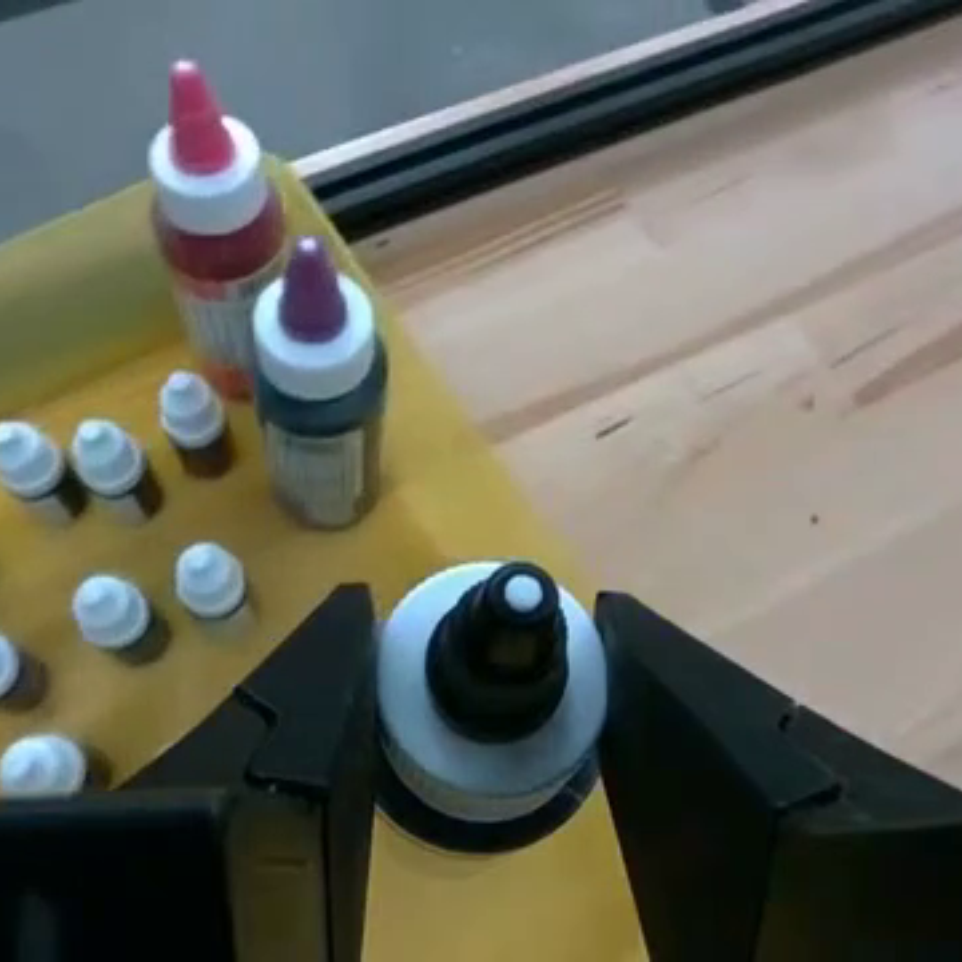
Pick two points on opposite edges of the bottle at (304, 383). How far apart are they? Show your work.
Physical size ≈ 3.0 cm
Edge pixels: (256, 385), (385, 381)
Apparent size = √((385 - 256)² + (385 - 381)²) = 129 px
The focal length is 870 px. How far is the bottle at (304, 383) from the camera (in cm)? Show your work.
Depth = focal length × physical size / apparent size = 870 × 3.0 / 129 = 20.2 cm
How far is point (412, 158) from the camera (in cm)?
32.2
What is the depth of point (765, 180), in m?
0.346
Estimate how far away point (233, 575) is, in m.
0.233
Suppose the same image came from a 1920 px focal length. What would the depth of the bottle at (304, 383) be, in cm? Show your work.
Depth = focal length × physical size / apparent size = 1920 × 3.0 / 129 = 44.7 cm
